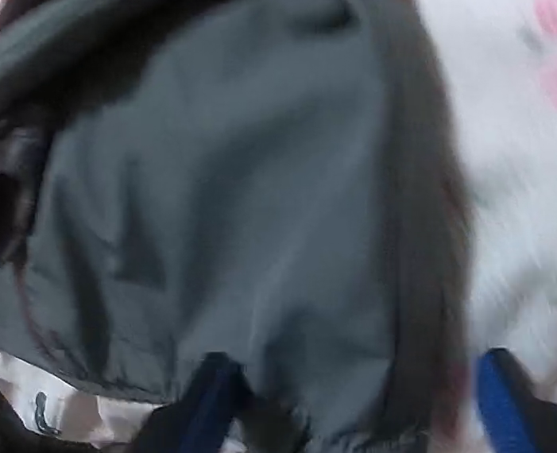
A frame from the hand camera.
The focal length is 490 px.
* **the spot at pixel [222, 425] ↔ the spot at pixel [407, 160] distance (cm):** 7
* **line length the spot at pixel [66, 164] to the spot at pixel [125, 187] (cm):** 4
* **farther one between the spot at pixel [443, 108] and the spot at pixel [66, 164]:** spot at pixel [66, 164]
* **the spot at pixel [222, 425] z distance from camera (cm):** 10
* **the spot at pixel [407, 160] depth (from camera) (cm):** 10
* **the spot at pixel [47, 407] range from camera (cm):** 26
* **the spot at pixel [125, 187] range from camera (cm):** 15
